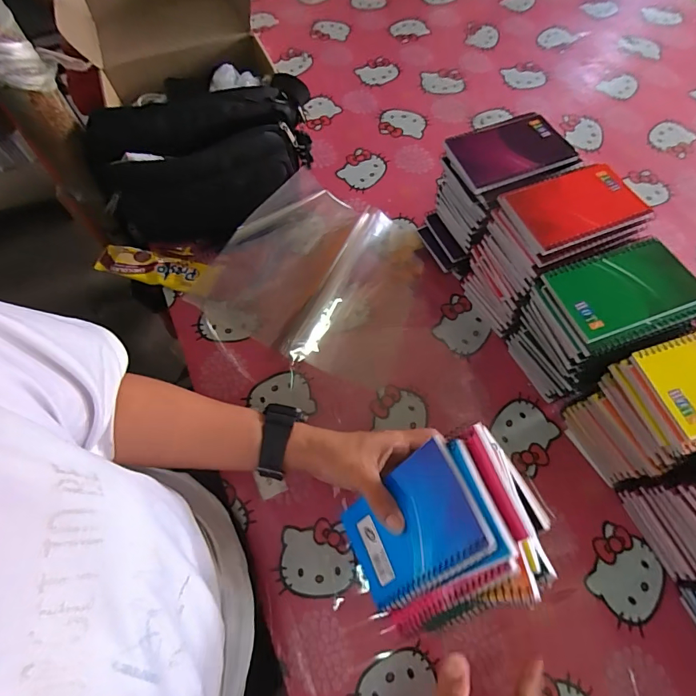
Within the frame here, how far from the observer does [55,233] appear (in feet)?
5.216

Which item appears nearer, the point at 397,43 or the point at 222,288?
the point at 222,288

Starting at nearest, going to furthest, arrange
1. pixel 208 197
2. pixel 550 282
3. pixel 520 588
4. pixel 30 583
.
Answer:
1. pixel 30 583
2. pixel 520 588
3. pixel 550 282
4. pixel 208 197

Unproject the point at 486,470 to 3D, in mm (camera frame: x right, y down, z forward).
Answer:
(98, 87, 293)

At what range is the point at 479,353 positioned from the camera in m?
0.537

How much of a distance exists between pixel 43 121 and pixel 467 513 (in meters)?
0.598

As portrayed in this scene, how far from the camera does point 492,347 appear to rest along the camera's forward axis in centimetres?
53.5

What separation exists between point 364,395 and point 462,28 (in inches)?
31.75

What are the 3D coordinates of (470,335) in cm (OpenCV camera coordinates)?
(16.2, -1.7, 54.7)

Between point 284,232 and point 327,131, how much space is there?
244 millimetres

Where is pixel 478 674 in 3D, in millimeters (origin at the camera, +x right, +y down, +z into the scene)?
(123, 308, 388)

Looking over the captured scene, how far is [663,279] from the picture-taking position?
395 mm

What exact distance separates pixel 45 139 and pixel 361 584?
62.5cm

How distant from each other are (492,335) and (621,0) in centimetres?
90.6

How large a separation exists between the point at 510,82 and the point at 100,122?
696mm

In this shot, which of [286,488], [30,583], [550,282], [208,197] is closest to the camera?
[30,583]

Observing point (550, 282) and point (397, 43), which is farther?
point (397, 43)

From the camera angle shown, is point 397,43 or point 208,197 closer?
point 208,197

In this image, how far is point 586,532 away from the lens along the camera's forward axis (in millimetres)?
442

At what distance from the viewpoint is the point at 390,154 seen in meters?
0.689

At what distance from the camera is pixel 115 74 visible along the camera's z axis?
70.1cm

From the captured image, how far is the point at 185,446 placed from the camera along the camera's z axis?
14.25 inches

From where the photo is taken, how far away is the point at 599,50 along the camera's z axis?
807mm
